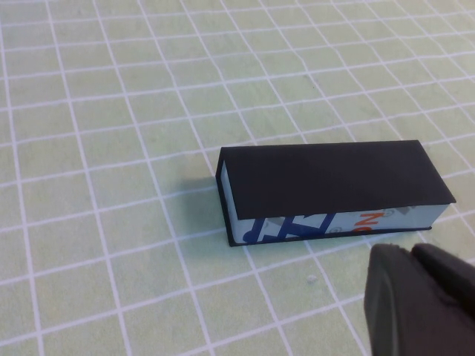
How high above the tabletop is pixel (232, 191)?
Pixel (232, 191) is 4.0 centimeters above the tabletop.

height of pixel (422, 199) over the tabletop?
Pixel (422, 199) is 4.1 centimeters above the tabletop.

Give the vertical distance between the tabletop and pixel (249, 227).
Measured up from the tabletop, pixel (249, 227) is at 2.8 centimeters.

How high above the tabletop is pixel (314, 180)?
Measured up from the tabletop, pixel (314, 180) is at 4.2 centimeters.

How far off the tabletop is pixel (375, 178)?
Pixel (375, 178) is 4.2 centimeters above the tabletop.

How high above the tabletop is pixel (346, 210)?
Relative to the tabletop, the height of pixel (346, 210) is 4.1 centimeters.

